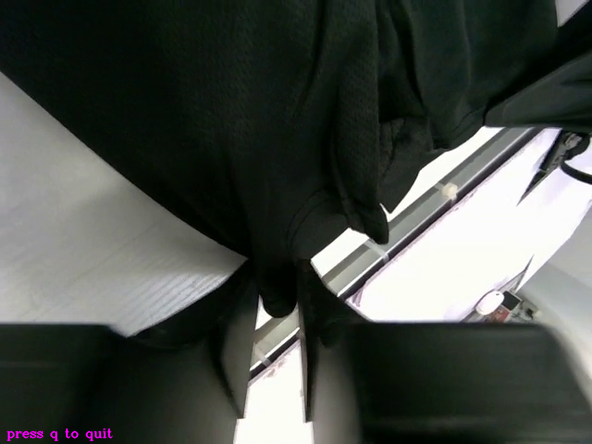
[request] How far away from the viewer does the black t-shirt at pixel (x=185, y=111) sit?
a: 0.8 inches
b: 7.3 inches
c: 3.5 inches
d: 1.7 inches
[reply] c
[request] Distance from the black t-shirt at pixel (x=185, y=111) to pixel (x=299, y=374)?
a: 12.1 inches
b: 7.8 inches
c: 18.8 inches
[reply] b
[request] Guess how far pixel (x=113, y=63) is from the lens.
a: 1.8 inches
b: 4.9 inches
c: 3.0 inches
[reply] c
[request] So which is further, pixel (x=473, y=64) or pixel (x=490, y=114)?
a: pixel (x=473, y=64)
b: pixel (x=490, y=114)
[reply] b
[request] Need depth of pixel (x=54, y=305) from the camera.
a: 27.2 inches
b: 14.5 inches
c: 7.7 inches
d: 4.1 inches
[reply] d
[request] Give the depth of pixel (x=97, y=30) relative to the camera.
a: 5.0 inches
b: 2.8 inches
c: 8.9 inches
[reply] b
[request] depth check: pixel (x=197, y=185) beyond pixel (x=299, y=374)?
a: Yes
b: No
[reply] b
